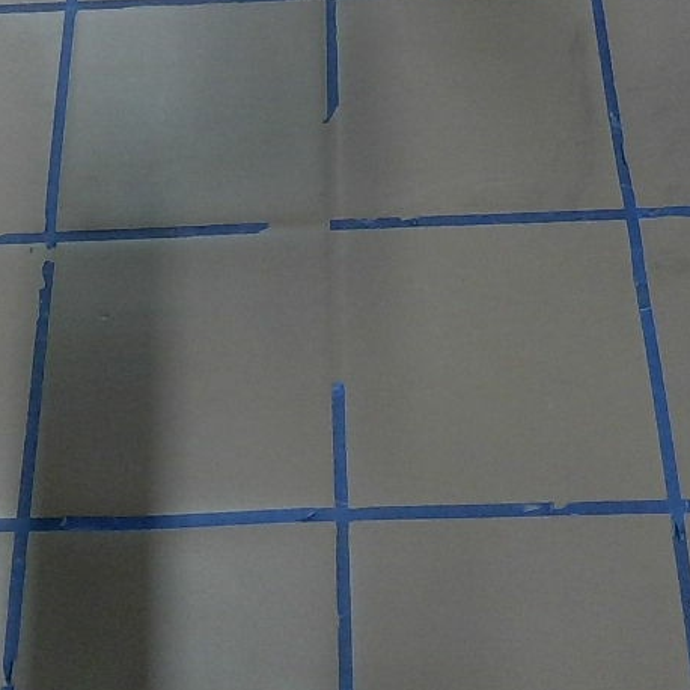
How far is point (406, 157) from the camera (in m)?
0.905
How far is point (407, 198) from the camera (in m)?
0.890
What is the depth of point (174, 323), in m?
0.858
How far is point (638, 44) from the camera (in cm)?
94.1
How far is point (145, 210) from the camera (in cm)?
90.0
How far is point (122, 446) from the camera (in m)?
0.820
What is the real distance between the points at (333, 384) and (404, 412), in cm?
5.9
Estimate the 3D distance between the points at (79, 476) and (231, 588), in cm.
14.5
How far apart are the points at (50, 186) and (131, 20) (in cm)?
18.3
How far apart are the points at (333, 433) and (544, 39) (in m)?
0.406
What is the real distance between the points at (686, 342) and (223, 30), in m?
0.488
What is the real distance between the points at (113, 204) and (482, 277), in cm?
31.9
